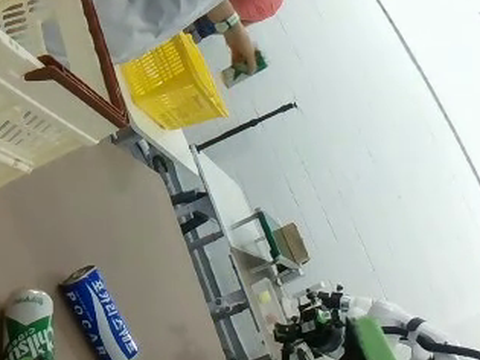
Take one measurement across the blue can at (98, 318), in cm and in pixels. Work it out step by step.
True size ≈ 5.2 cm
Endpoints: (81, 327), (116, 309)
Size in pixels = √((116 − 81)² + (327 − 309)²) = 39 px
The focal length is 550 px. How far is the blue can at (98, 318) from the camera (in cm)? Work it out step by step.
Depth = focal length × true size ÷ size in pixels = 550 × 5.2 ÷ 39 = 73.3 cm
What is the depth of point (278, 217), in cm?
466.0
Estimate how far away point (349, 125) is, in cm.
452.5
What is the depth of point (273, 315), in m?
2.959
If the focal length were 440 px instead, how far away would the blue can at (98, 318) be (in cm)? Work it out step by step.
Depth = focal length × true size ÷ size in pixels = 440 × 5.2 ÷ 39 = 58.7 cm
